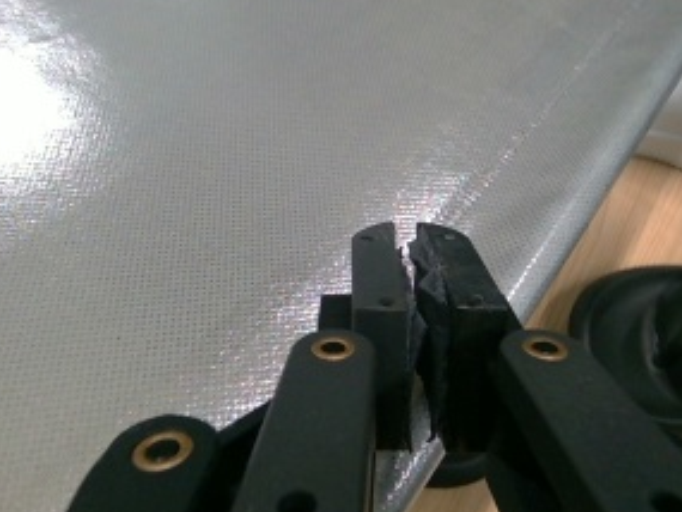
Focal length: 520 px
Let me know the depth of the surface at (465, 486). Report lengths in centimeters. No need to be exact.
About 28 cm
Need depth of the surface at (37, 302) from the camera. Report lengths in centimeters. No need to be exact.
About 14 cm
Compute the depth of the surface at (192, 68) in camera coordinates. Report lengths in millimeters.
About 185 mm
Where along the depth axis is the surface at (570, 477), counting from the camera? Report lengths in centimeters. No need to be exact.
About 5 cm
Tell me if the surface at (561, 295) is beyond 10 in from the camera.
Yes
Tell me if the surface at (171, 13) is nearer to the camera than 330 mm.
Yes
